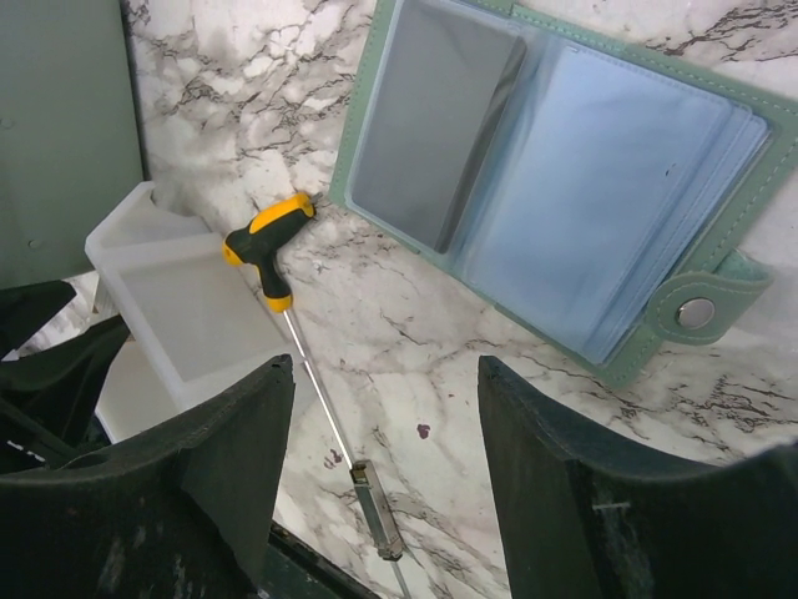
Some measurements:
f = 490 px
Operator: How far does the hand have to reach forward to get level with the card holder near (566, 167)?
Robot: Approximately 6.2cm.
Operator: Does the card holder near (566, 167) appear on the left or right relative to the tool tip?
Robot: Right.
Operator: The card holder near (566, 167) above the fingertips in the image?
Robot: Yes.
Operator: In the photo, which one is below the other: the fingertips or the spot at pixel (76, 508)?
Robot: The spot at pixel (76, 508).
